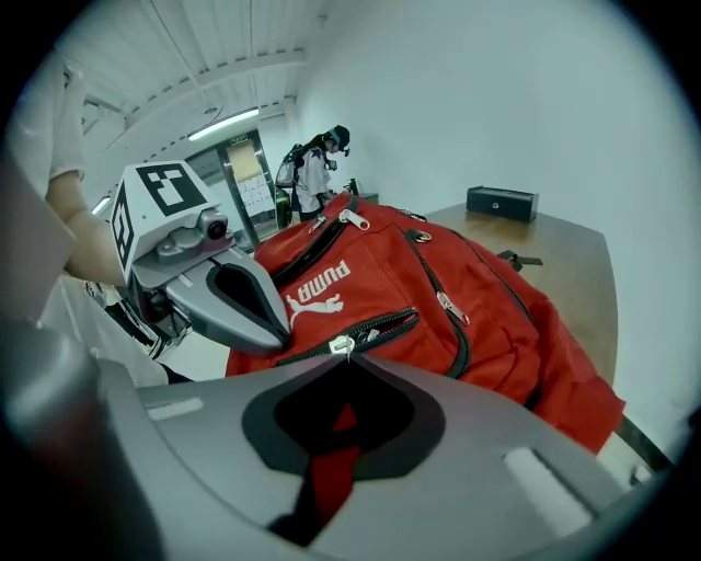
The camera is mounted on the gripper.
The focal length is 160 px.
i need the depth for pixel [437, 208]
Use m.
0.928 meters
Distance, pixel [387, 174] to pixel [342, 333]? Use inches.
56.8 inches
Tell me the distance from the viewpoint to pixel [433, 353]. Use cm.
12.8 centimeters
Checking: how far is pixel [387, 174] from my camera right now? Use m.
1.225 meters
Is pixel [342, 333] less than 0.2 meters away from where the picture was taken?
yes
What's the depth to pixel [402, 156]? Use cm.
98.1 centimeters
